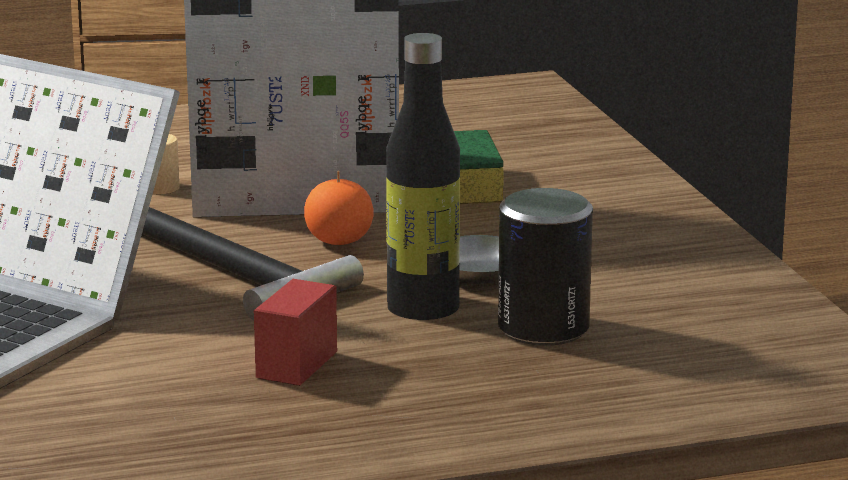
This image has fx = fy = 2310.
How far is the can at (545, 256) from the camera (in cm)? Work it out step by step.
Physical span ≈ 12.6 cm
Opposite edges: (544, 345), (546, 188)
Span in the image = sqrt((546 - 544)^2 + (345 - 188)^2) = 157 px
Distance = focal length * physical span / span in the image = 2310 * 12.6 / 157 = 185.4 cm
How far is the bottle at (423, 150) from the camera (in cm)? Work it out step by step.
Physical span ≈ 23.6 cm
Opposite edges: (423, 33), (423, 319)
Span in the image = 319 - 33 = 286 px
Distance = focal length * physical span / span in the image = 2310 * 23.6 / 286 = 190.6 cm
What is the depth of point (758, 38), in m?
3.275
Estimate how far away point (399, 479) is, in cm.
162.9
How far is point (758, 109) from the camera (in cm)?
331.6
